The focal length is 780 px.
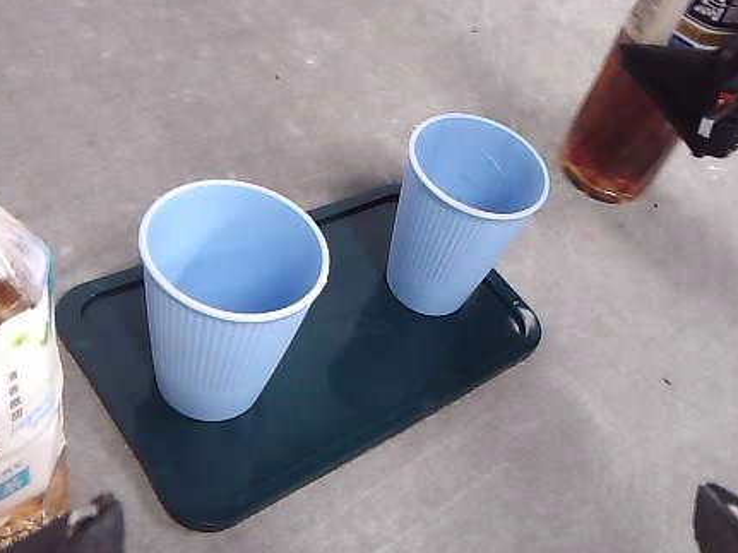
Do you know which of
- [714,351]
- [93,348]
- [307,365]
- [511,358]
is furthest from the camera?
[714,351]

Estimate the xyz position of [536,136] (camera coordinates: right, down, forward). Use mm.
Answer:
(144, -120, 668)

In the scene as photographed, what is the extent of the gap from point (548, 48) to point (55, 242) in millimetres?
507

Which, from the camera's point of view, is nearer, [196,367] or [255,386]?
[196,367]

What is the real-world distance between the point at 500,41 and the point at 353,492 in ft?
1.630

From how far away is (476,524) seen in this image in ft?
1.367

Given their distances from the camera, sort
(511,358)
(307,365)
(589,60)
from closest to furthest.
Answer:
(307,365) < (511,358) < (589,60)

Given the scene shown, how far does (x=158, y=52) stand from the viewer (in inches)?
23.76

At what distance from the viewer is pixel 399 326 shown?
19.21 inches

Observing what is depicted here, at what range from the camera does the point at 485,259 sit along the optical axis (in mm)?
453

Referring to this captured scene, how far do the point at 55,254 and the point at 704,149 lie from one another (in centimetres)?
39.5

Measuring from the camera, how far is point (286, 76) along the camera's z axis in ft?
2.059

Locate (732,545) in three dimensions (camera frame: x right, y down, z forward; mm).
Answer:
(50, 37, 103)

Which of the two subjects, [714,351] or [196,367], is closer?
[196,367]

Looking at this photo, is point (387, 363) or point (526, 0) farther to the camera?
point (526, 0)

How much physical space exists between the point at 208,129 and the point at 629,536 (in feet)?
1.274

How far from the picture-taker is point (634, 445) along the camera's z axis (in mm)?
480

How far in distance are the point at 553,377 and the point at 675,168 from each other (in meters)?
0.296

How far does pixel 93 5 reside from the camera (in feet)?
2.023

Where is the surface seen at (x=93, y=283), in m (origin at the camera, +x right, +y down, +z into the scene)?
(-0.155, 0.004, 0.449)

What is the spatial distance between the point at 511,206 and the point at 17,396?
0.301 metres

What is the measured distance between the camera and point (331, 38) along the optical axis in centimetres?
67.7

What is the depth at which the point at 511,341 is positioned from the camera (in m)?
0.502
